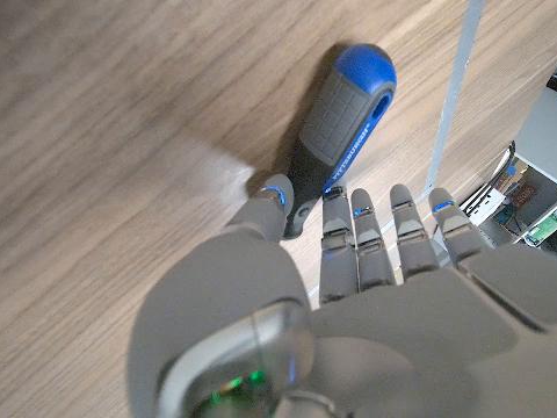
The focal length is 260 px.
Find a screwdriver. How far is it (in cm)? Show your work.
Location: (341, 116)
Edges: (302, 125), (356, 154)
Size in pixels = √((356 - 302)² + (154 - 125)²) = 61 px
Physical size ≈ 3.2 cm
Depth = focal length × physical size / size in pixels = 260 × 3.2 / 61 = 13.6 cm
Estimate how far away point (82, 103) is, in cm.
8.6
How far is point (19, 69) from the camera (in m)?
0.073
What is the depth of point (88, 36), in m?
0.077
